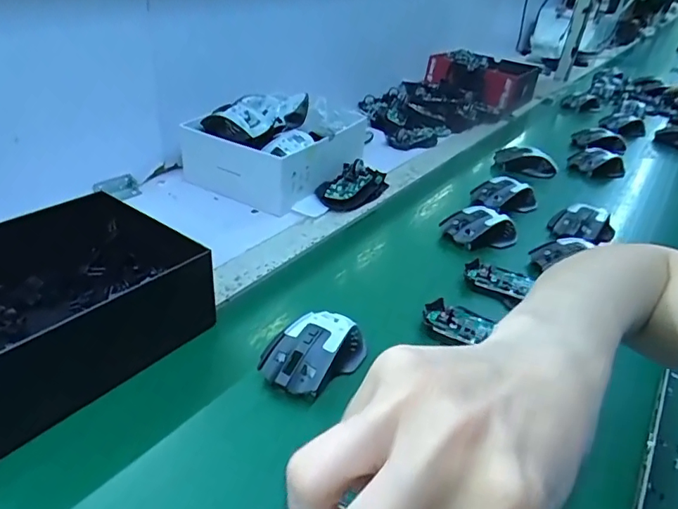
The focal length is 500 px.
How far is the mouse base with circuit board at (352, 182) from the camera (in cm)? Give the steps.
Edges: (330, 210), (376, 169)
Actual size ≈ 9.4 cm
Size in pixels = sqrt((376 - 330)^2 + (210 - 169)^2) = 62 px
Depth = focal length * actual size / size in pixels = 500 * 9.4 / 62 = 75.8 cm
